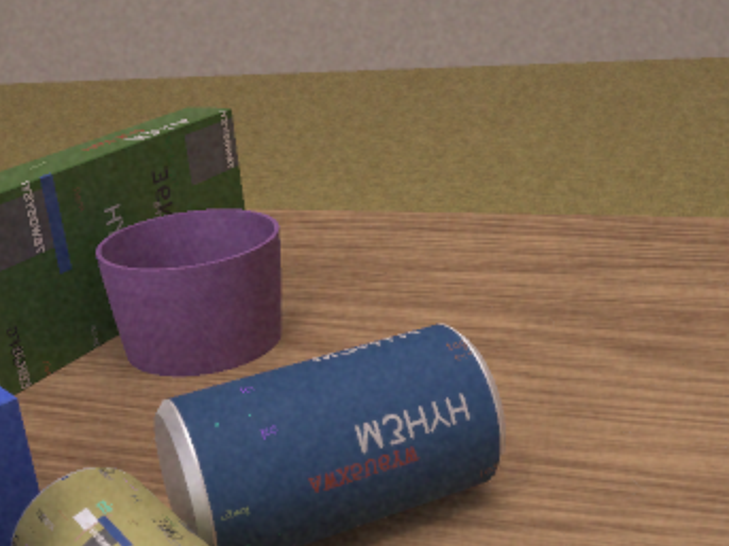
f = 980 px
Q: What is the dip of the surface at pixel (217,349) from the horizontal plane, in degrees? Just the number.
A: 84
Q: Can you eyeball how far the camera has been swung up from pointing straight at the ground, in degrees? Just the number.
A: 69
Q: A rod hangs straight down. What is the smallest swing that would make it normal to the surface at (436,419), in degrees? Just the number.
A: 64
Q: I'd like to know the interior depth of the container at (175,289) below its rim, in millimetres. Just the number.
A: 55
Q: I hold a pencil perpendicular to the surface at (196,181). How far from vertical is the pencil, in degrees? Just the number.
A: 90
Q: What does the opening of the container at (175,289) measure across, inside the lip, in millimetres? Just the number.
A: 96
